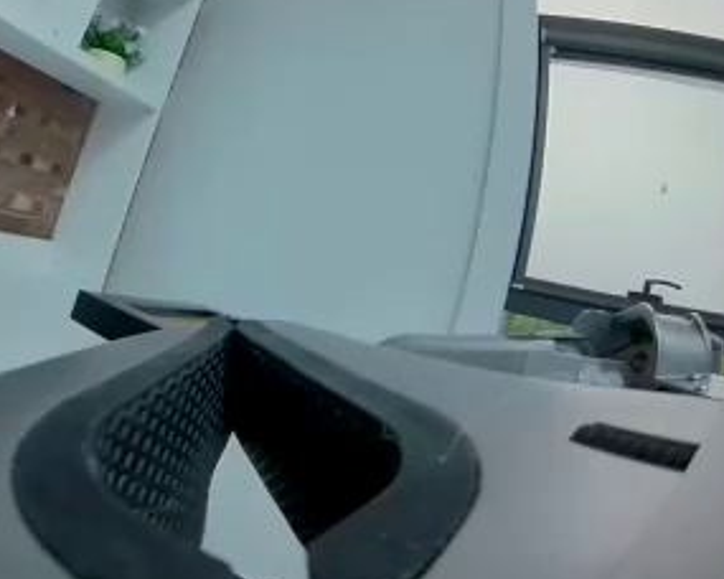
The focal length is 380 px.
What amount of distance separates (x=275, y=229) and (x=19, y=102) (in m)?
0.81

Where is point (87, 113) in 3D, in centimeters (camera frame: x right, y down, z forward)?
(-79.7, -48.1, 84.9)

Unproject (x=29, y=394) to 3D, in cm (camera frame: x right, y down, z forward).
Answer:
(-6.2, 2.7, 6.1)

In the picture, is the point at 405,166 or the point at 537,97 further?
the point at 537,97

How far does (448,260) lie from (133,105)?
2.940 feet

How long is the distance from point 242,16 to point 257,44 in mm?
161

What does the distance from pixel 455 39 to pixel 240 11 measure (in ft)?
2.58

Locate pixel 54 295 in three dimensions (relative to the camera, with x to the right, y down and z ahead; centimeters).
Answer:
(-68.7, 6.8, 73.0)

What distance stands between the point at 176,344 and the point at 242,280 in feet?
3.48

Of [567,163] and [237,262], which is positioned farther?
[567,163]

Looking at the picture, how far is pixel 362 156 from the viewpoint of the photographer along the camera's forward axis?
3.425ft

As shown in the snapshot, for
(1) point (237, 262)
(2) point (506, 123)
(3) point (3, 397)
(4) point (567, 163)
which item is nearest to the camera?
(3) point (3, 397)

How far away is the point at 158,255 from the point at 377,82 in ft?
2.95

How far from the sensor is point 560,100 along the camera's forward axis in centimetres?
123.1

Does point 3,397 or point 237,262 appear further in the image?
point 237,262

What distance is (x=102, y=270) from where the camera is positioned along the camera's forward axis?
82.4cm

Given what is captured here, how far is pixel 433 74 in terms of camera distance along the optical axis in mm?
999

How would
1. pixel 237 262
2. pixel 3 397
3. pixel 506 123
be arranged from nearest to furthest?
1. pixel 3 397
2. pixel 506 123
3. pixel 237 262

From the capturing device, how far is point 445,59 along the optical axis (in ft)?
3.25

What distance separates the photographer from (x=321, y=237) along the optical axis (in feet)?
3.52

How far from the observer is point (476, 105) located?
984 mm

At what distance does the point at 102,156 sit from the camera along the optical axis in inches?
32.26

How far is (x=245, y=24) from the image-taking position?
109.3 centimetres
